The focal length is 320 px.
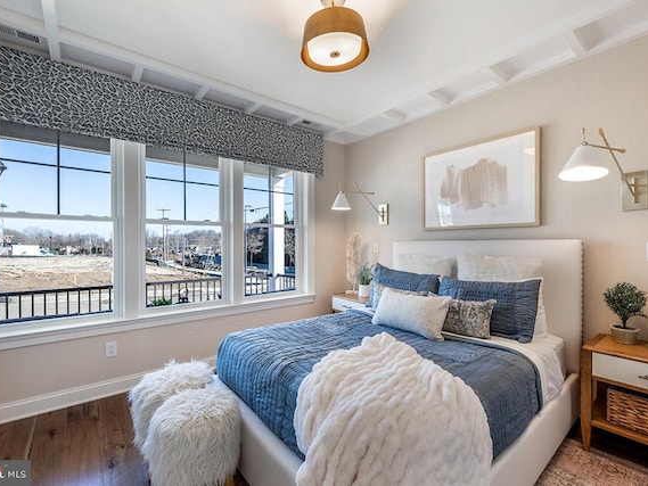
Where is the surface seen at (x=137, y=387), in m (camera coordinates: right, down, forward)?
(-1.08, 0.83, 1.79)

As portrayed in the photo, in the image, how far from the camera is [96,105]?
2.38 m

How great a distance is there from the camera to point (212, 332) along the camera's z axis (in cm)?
314

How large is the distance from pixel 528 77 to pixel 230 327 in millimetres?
3464

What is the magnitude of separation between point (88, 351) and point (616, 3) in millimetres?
4204

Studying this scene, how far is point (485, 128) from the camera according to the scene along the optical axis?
282 centimetres

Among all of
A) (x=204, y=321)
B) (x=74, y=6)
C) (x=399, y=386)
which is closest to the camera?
(x=399, y=386)

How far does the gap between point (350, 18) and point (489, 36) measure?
115 centimetres

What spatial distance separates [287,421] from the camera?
1418 mm

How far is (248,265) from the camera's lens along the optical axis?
3507mm

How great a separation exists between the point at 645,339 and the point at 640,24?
77.9 inches

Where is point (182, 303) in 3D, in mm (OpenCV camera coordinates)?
(-1390, 593, 3068)

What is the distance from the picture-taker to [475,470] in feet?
3.81

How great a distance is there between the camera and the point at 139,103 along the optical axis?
8.46ft

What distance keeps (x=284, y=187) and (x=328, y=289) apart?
1.41m

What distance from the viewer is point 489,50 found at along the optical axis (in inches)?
88.9

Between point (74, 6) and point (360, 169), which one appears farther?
point (360, 169)

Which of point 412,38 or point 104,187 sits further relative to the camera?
point 104,187

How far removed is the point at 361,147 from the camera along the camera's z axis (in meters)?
4.02

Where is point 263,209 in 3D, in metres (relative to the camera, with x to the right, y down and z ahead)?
(-0.70, -0.38, 3.64)

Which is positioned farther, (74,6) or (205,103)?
(205,103)

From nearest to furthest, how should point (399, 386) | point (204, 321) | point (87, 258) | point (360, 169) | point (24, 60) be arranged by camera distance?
point (399, 386) < point (24, 60) < point (87, 258) < point (204, 321) < point (360, 169)

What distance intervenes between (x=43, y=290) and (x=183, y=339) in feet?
3.80
